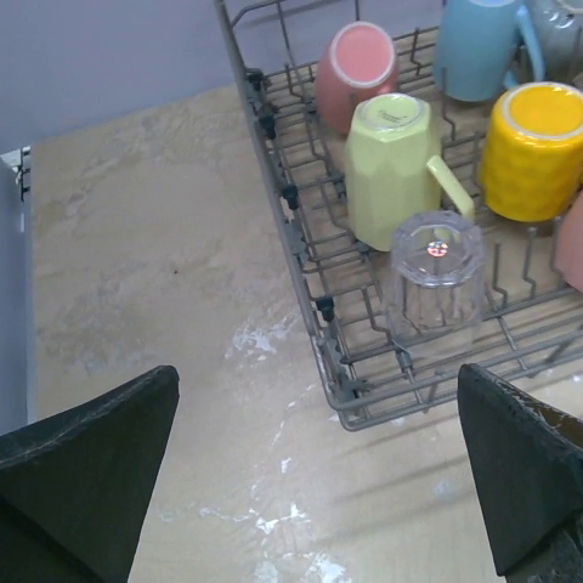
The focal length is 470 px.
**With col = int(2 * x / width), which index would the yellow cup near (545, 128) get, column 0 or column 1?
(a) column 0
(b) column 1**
b

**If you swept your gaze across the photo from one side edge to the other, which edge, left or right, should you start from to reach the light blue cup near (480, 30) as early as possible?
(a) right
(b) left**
a

